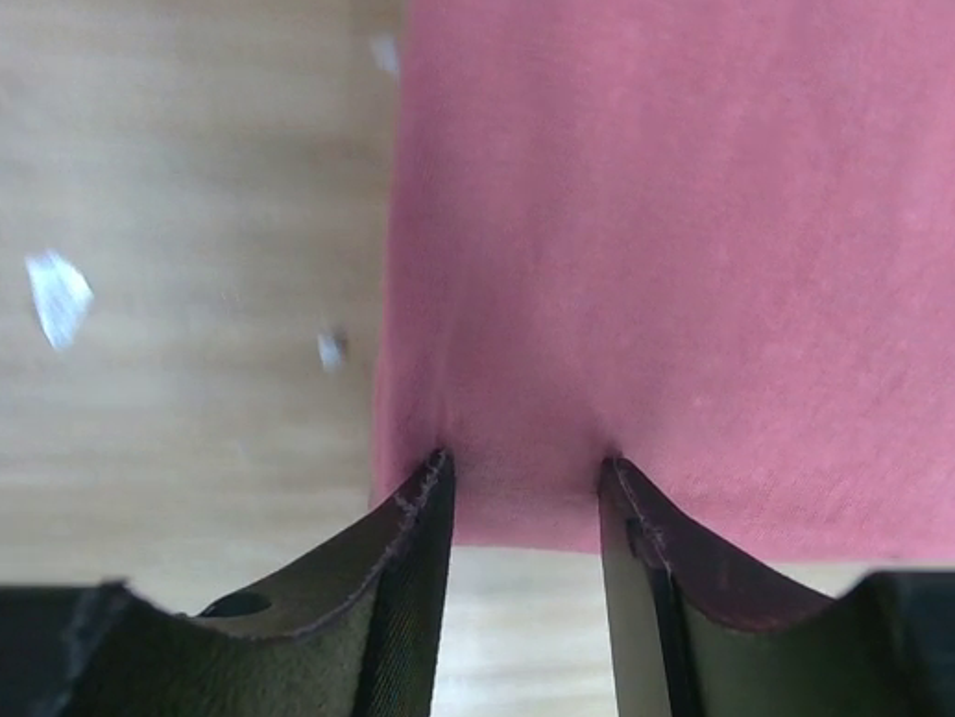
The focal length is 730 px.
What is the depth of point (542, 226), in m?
0.136
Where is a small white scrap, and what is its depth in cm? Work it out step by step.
Location: (61, 296)
Edges: (51, 250), (73, 338)
Size in the image = √((73 - 51)² + (338 - 250)²) = 91 px
Real size ≈ 1.6 cm
Depth = focal length · real size / size in the image = 730 · 1.6 / 91 = 12.8 cm
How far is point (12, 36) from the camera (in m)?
0.110
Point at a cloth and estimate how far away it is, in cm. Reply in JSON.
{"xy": [763, 218], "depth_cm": 14.3}
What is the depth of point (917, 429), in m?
0.168
